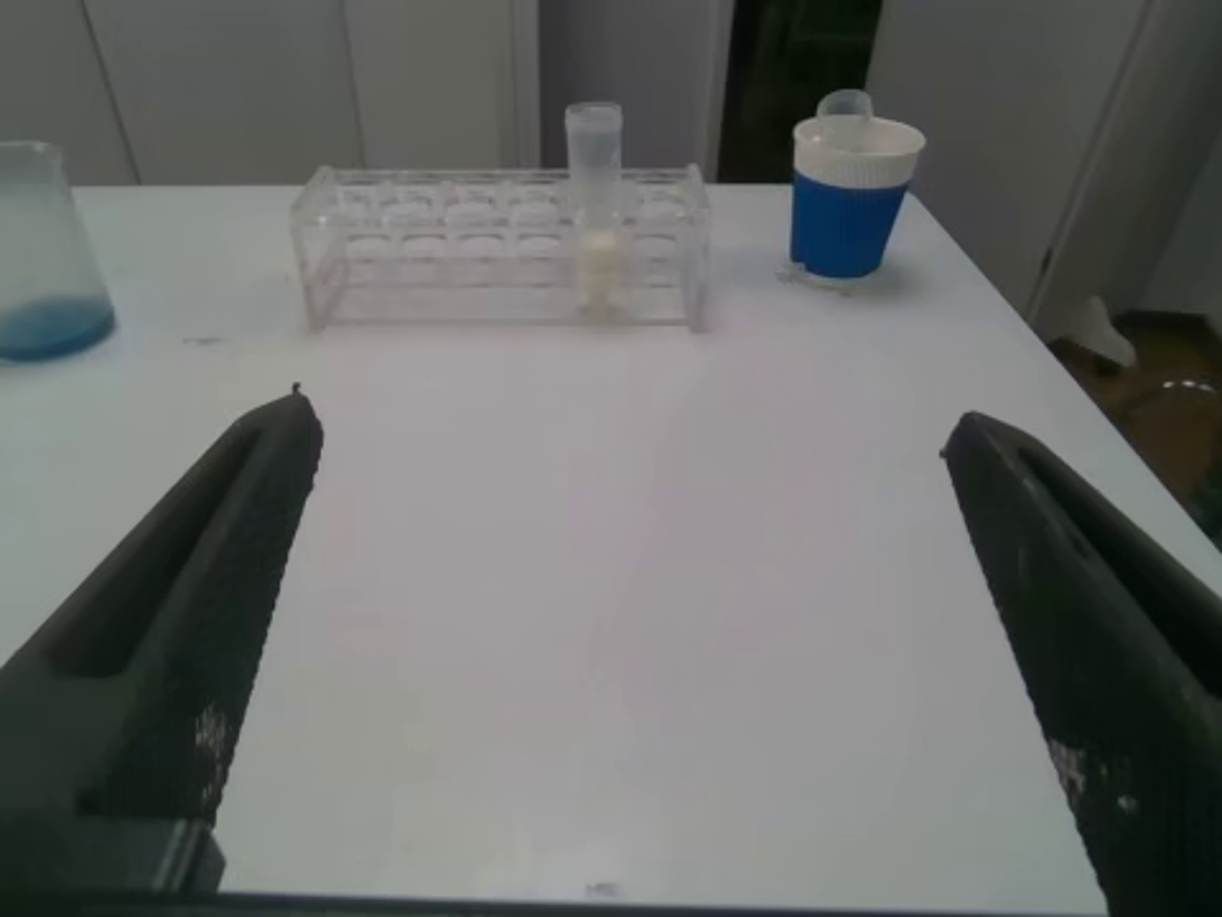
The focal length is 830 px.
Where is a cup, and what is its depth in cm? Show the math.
Position in the image: (856, 149)
Opposite edges: (796, 170), (899, 208)
Apparent size = √((899 − 796)² + (208 − 170)²) = 110 px
True size ≈ 6.7 cm
Distance from the camera = focal length × true size / apparent size = 830 × 6.7 / 110 = 50.6 cm
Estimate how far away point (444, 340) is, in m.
0.490
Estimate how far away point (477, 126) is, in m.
1.139
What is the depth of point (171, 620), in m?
0.083
